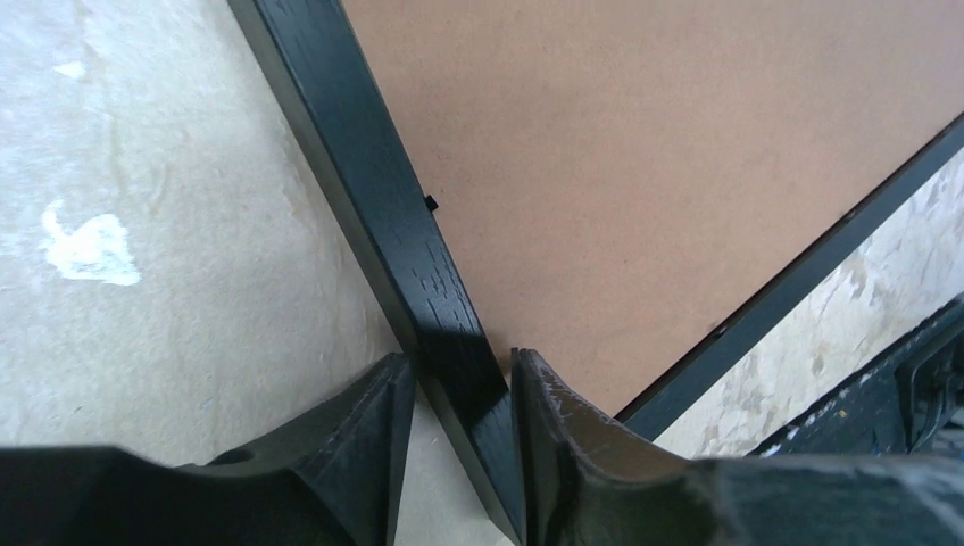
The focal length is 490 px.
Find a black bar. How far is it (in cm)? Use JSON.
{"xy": [299, 33], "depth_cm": 11.9}
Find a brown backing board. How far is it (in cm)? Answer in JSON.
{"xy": [647, 141], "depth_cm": 18.8}
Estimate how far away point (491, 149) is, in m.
0.16
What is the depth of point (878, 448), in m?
0.34
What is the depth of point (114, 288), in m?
0.12
